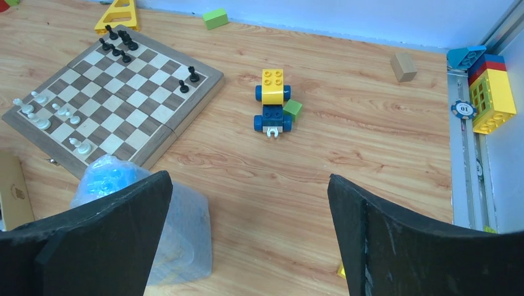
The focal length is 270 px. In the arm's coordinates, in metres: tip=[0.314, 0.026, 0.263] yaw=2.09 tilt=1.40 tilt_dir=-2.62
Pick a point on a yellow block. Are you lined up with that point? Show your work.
Yellow block: at (272, 74)
Going straight down, the gripper lands at: (262, 249)
Gap right in the picture ≈ 0.018 m
Gap up in the picture ≈ 0.234 m
Picture right, in the arm's axes = (cos(yaw), sin(yaw)) = (cos(2.09), sin(2.09)) = (-0.496, 0.868)
Picture up, in the arm's axes = (-sin(yaw), cos(yaw)) = (-0.868, -0.496)
Move = gap right × picture right + gap up × picture up = 0.018 × (-0.496, 0.868) + 0.234 × (-0.868, -0.496) = (-0.212, -0.100) m
New position = tip + move = (0.314, 0.026) + (-0.212, -0.100) = (0.102, -0.074) m
Length of the move = √((-0.212)² + (-0.100)²) = 0.234 m
Lined up (within 0.02 m)? 0.234 ≥ 0.02, so no
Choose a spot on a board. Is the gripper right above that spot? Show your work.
Board: at (130, 104)
Going straight down, the gripper lands at: (262, 249)
Gap right in the picture ≈ -0.231 m
Gap up in the picture ≈ 0.236 m
Picture right, in the arm's axes = (cos(yaw), sin(yaw)) = (cos(2.09), sin(2.09)) = (-0.496, 0.868)
Picture up, in the arm's axes = (-sin(yaw), cos(yaw)) = (-0.868, -0.496)
Move = gap right × picture right + gap up × picture up = -0.231 × (-0.496, 0.868) + 0.236 × (-0.868, -0.496) = (-0.090, -0.318) m
New position = tip + move = (0.314, 0.026) + (-0.090, -0.318) = (0.224, -0.292) m
Length of the move = √((-0.090)² + (-0.318)²) = 0.330 m
Lined up (within 0.02 m)? 0.330 ≥ 0.02, so no
